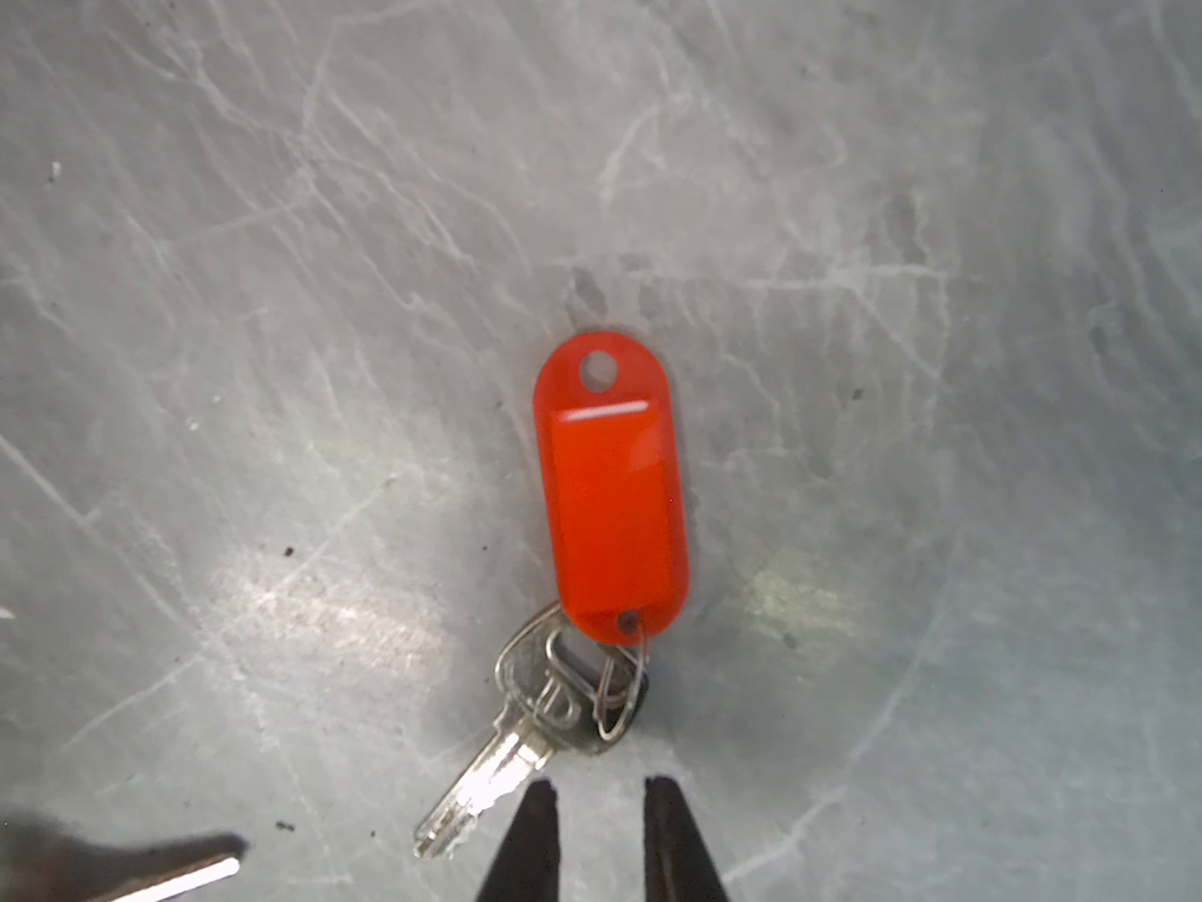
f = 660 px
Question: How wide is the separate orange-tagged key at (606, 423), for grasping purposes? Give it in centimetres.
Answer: roughly 2.2 cm

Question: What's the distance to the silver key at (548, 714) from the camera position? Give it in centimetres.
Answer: roughly 11.6 cm

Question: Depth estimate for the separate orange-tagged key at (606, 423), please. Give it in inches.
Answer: roughly 4.1 in

